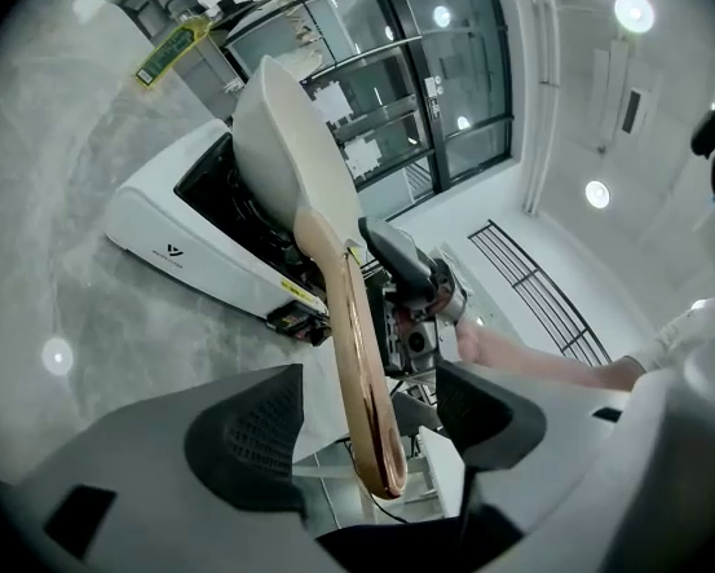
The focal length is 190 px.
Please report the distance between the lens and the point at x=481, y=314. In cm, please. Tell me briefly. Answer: The camera is separated from the point at x=481, y=314 by 407.1cm.
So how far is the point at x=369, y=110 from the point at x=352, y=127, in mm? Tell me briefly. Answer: Straight-line distance, the point at x=369, y=110 to the point at x=352, y=127: 317mm.
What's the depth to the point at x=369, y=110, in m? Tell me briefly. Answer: The distance from the camera to the point at x=369, y=110 is 1.966m.
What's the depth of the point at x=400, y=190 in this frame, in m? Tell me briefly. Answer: Measured from the camera, the point at x=400, y=190 is 3.166m away.
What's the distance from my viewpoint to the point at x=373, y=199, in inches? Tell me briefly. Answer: Relative to the camera, the point at x=373, y=199 sits at a depth of 124.4in.
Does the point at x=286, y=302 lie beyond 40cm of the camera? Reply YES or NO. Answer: NO
